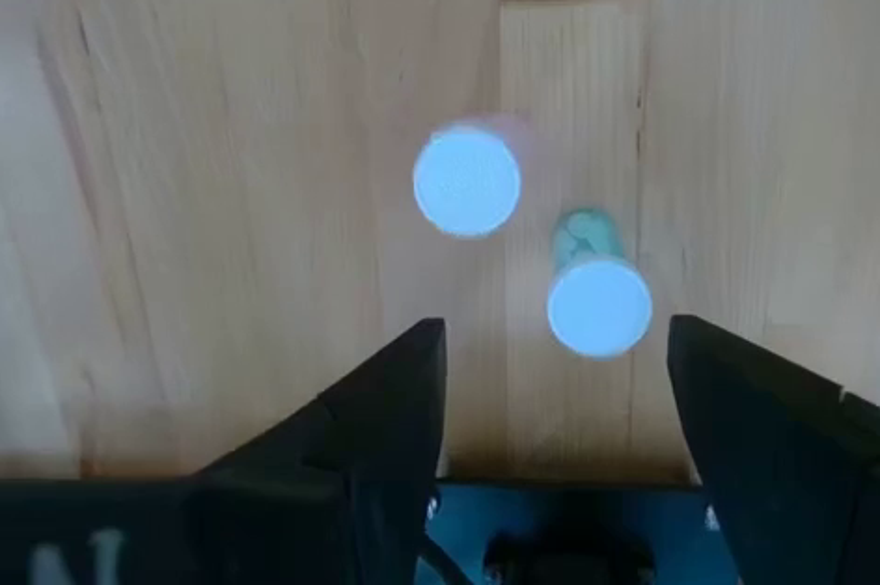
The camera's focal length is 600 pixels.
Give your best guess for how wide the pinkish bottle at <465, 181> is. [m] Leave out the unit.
0.026
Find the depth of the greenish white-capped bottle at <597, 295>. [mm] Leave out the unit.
150
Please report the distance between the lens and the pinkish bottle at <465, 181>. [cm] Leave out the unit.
14.5
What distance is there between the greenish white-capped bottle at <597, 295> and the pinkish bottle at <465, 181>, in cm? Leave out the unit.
4.3
